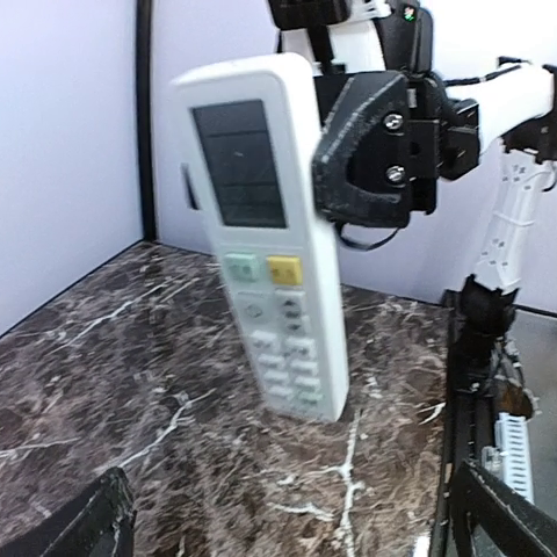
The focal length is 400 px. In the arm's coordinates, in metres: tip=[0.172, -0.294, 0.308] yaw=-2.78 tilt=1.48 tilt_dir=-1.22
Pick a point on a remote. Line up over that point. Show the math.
Remote: at (245, 113)
Where the gripper would land: below the picture
Offset right in the picture ≈ -0.017 m
Offset up in the picture ≈ 0.049 m
Picture right, in the arm's axes = (cos(yaw), sin(yaw)) = (cos(-2.78), sin(-2.78)) = (-0.935, -0.354)
Picture up, in the arm's axes = (-sin(yaw), cos(yaw)) = (0.354, -0.935)
Move = offset right × picture right + offset up × picture up = -0.017 × (-0.935, -0.354) + 0.049 × (0.354, -0.935) = (0.033, -0.040) m
Goal = tip + move = (0.172, -0.294) + (0.033, -0.040) = (0.205, -0.334) m
Distance to move = √(0.033² + (-0.040)²) = 0.052 m
Lined up already (within 0.02 m)? 0.052 ≥ 0.02, so no
